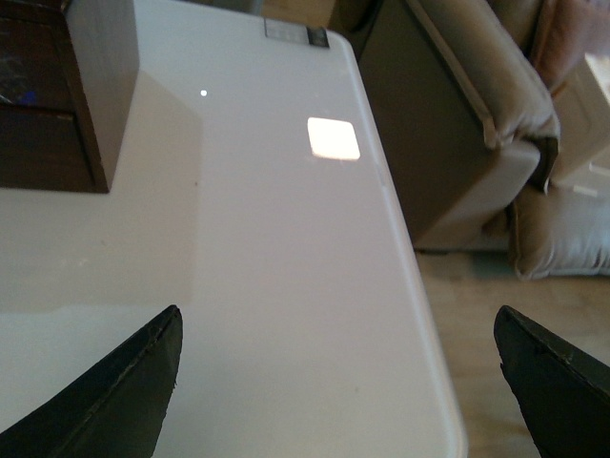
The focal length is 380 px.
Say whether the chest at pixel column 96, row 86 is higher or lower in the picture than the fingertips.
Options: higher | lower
higher
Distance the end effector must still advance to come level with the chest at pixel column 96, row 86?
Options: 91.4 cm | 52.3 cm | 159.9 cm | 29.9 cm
29.9 cm
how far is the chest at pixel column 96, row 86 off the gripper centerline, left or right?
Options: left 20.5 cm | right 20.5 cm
left 20.5 cm
